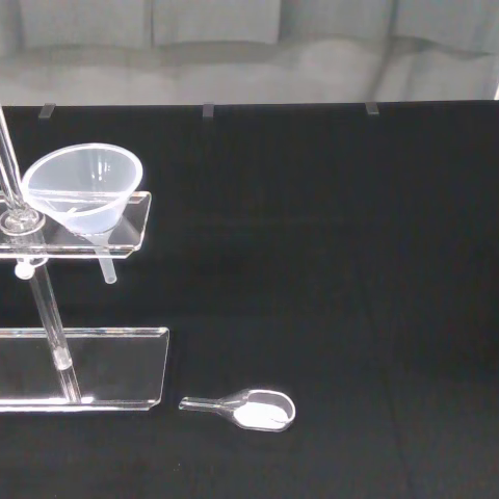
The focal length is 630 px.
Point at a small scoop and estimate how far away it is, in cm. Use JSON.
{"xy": [251, 409], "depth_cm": 58.8}
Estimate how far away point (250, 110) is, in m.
1.038
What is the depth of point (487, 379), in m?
0.622
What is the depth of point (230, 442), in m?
0.567
